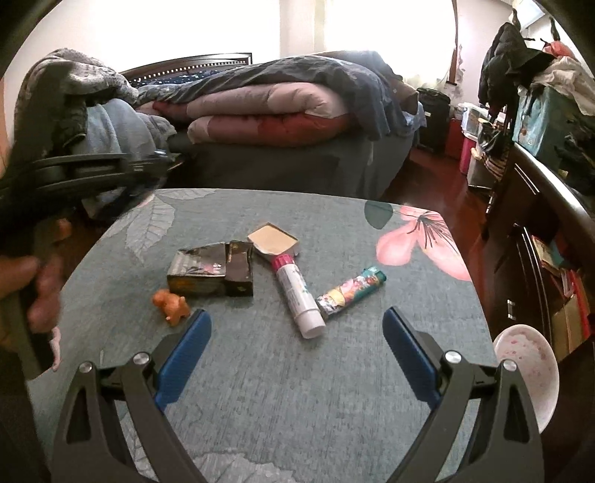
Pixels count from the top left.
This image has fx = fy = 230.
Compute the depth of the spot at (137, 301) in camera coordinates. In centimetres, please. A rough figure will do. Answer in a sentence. Seen from the camera, the spot at (137, 301) lies at a depth of 21 cm.
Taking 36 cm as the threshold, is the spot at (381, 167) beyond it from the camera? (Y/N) Y
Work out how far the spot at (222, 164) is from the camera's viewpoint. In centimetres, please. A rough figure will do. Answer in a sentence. In camera coordinates, the spot at (222, 164) has a depth of 68 cm.
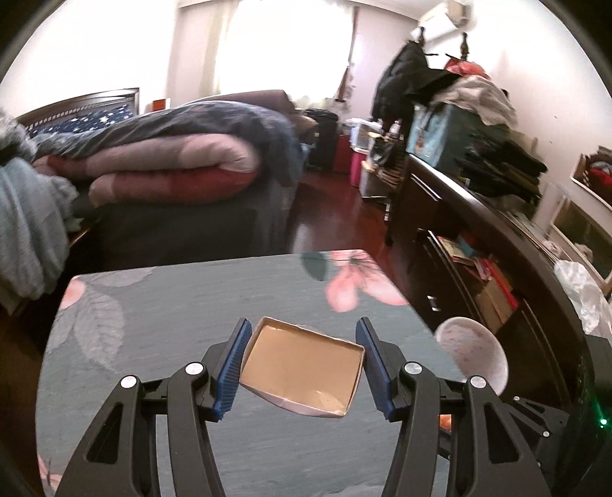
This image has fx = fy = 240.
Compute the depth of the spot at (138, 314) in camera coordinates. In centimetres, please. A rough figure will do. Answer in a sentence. Seen from the camera, the spot at (138, 314) lies at a depth of 26 cm.
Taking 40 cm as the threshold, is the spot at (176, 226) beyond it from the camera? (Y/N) Y
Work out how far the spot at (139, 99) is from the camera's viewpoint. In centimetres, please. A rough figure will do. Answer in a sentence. In camera coordinates, the spot at (139, 99) has a depth of 179 cm.
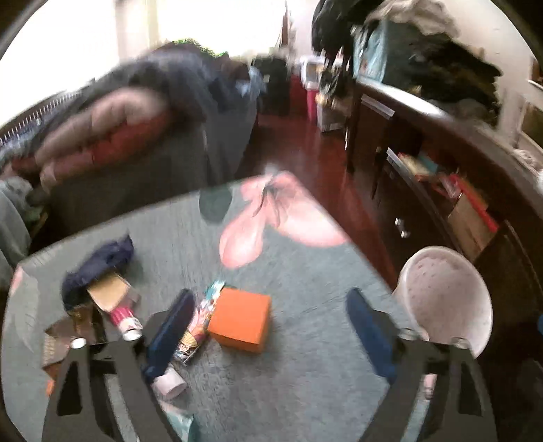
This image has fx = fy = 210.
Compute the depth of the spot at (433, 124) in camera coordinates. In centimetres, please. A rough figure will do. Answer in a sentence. Seen from the camera, the spot at (433, 124) lies at a depth of 44 cm.
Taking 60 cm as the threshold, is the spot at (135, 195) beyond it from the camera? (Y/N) N
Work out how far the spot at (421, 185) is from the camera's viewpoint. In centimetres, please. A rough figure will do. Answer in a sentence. In camera coordinates, the spot at (421, 185) has a depth of 58 cm.
